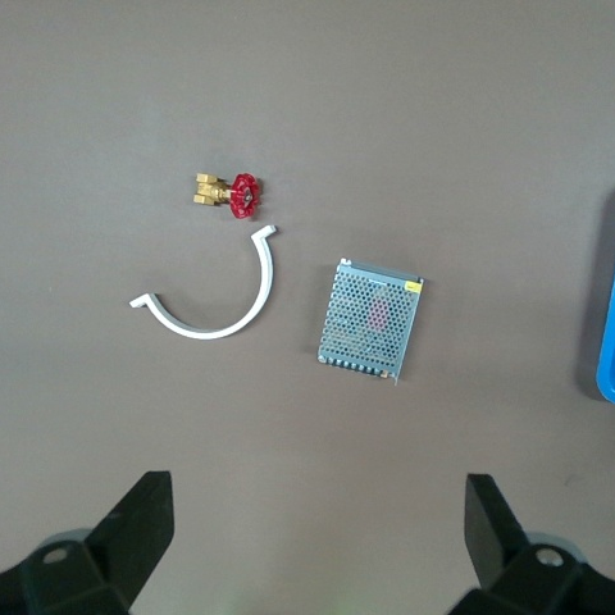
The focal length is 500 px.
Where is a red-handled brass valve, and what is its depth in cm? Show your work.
Location: (213, 191)
Endpoints: (195, 196), (259, 196)
Size in pixels = 259 - 195 = 64 px
Physical size ≈ 7.7 cm
Distance from the camera = focal length * physical size / size in pixels = 500 * 7.7 / 64 = 60.2 cm
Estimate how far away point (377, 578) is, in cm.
66.4
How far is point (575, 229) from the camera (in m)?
0.586
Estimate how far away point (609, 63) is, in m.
0.558
